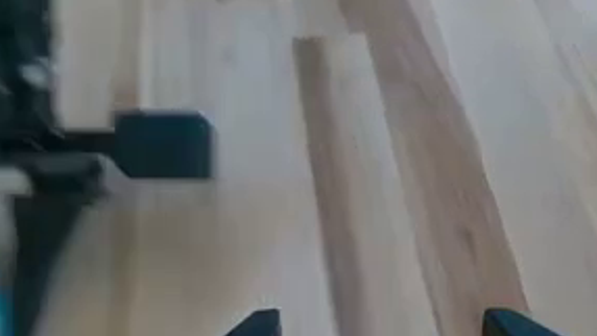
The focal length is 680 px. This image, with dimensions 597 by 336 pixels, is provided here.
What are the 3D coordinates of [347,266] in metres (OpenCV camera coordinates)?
(0.023, 0.046, 0.310)

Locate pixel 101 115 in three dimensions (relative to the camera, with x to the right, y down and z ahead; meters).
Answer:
(-0.105, -0.027, 0.370)

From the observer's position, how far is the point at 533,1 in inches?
16.59

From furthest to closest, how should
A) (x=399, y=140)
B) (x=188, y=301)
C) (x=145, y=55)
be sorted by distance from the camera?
(x=145, y=55) > (x=399, y=140) > (x=188, y=301)

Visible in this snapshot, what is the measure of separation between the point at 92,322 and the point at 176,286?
0.127ft

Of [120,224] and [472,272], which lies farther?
[120,224]

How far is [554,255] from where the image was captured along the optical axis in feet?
1.018

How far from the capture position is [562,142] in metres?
0.352

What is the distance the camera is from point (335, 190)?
1.103ft

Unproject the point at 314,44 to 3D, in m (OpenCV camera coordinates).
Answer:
(0.010, -0.071, 0.400)

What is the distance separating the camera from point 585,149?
13.73 inches

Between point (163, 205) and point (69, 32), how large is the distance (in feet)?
0.466

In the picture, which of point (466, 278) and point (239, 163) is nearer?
point (466, 278)

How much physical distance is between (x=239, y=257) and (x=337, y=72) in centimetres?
13.0

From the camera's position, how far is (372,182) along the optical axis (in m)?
0.338

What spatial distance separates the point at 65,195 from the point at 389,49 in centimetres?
20.7

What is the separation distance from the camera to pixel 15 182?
1.126 feet

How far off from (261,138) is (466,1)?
0.540 feet

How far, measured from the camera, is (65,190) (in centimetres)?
27.5

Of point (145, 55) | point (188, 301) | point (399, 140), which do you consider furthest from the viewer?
point (145, 55)

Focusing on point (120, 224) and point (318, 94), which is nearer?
point (120, 224)

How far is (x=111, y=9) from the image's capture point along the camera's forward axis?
42.3 cm

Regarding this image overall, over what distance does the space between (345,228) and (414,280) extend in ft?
0.137
